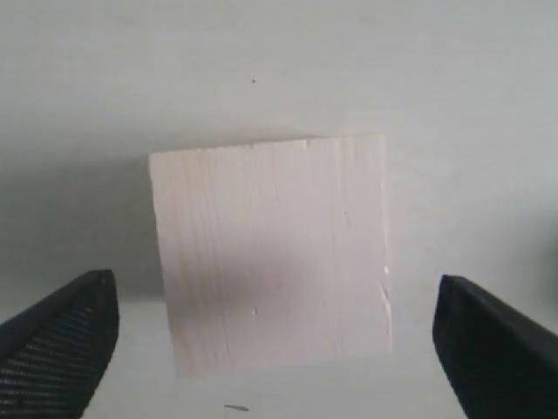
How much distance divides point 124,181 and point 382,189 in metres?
0.14

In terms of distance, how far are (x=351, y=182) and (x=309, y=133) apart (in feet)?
0.26

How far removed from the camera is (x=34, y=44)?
0.21 metres

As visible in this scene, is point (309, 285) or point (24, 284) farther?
point (24, 284)

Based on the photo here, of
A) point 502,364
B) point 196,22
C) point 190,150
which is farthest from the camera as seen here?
point 196,22

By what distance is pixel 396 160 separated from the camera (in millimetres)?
229

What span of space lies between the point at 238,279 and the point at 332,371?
0.12m

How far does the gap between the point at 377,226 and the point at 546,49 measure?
15.7 cm

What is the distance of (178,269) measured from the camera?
0.15m

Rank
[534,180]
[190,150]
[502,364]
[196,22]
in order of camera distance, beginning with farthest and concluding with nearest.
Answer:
[534,180] > [196,22] > [190,150] > [502,364]

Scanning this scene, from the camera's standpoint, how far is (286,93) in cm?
22.1

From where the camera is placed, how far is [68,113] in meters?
0.21

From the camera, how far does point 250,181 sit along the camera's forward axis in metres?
0.15

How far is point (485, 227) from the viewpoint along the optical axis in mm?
237

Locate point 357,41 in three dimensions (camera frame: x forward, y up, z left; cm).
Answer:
(22.1, 7.6, -4.1)

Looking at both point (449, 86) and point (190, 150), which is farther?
point (449, 86)

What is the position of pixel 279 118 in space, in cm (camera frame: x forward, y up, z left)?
(22.2, 3.7, -0.1)

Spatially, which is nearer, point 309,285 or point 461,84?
point 309,285

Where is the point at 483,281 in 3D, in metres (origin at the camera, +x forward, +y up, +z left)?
(0.240, -0.051, -0.115)

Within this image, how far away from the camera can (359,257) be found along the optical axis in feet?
0.50

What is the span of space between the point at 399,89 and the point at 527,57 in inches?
2.75

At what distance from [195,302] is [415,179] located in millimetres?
138

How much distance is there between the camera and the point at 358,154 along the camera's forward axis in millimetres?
148
